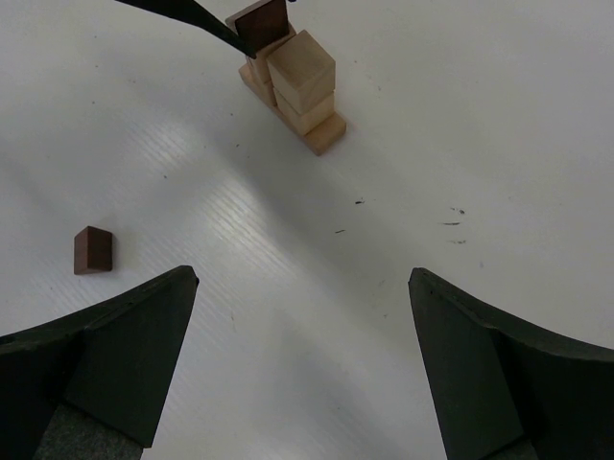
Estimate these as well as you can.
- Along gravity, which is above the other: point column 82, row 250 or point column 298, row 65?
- point column 298, row 65
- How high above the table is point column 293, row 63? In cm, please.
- 7.3 cm
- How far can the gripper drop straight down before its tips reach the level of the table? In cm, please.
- 12.0 cm
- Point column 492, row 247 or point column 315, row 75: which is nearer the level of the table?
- point column 492, row 247
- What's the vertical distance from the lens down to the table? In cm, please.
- 27.0 cm
